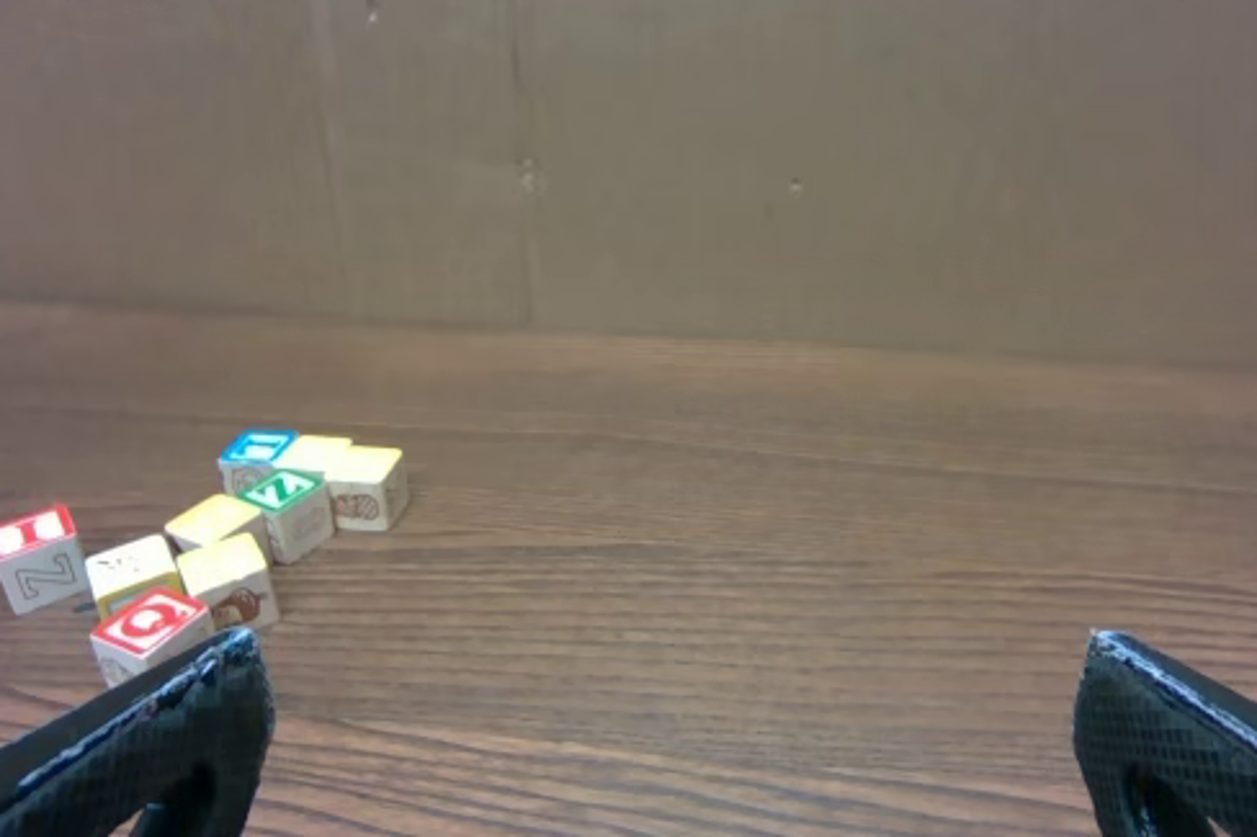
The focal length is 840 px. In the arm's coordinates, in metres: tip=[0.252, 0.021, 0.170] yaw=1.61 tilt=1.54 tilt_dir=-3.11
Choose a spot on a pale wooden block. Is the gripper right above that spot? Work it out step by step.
Pale wooden block: pixel (37, 554)
Where the gripper would land: below the image
Error right in the image ≈ -0.271 m
Error up in the image ≈ 0.214 m
Image right, in the arm's axes = (cos(yaw), sin(yaw)) = (cos(1.61), sin(1.61)) = (-0.039, 0.999)
Image up, in the arm's axes = (-sin(yaw), cos(yaw)) = (-0.999, -0.039)
Move = error right × image right + error up × image up = -0.271 × (-0.039, 0.999) + 0.214 × (-0.999, -0.039) = (-0.203, -0.279) m
Target = tip + move = (0.252, 0.021) + (-0.203, -0.279) = (0.049, -0.258) m
Length of the move = √((-0.203)² + (-0.279)²) = 0.345 m
Lined up (within 0.02 m)? 0.345 ≥ 0.02, so no
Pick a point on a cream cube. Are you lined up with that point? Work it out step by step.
Cream cube: pixel (225, 567)
Where the gripper would land: below the image
Error right in the image ≈ -0.183 m
Error up in the image ≈ 0.203 m
Image right, in the arm's axes = (cos(yaw), sin(yaw)) = (cos(1.61), sin(1.61)) = (-0.039, 0.999)
Image up, in the arm's axes = (-sin(yaw), cos(yaw)) = (-0.999, -0.039)
Move = error right × image right + error up × image up = -0.183 × (-0.039, 0.999) + 0.203 × (-0.999, -0.039) = (-0.196, -0.191) m
Target = tip + move = (0.252, 0.021) + (-0.196, -0.191) = (0.056, -0.170) m
Length of the move = √((-0.196)² + (-0.191)²) = 0.274 m
Lined up (within 0.02 m)? 0.274 ≥ 0.02, so no
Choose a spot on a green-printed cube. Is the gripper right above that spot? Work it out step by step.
Green-printed cube: pixel (294, 500)
Where the gripper would land: below the image
Error right in the image ≈ -0.174 m
Error up in the image ≈ 0.253 m
Image right, in the arm's axes = (cos(yaw), sin(yaw)) = (cos(1.61), sin(1.61)) = (-0.039, 0.999)
Image up, in the arm's axes = (-sin(yaw), cos(yaw)) = (-0.999, -0.039)
Move = error right × image right + error up × image up = -0.174 × (-0.039, 0.999) + 0.253 × (-0.999, -0.039) = (-0.246, -0.184) m
Target = tip + move = (0.252, 0.021) + (-0.246, -0.184) = (0.006, -0.163) m
Length of the move = √((-0.246)² + (-0.184)²) = 0.307 m
Lined up (within 0.02 m)? 0.307 ≥ 0.02, so no
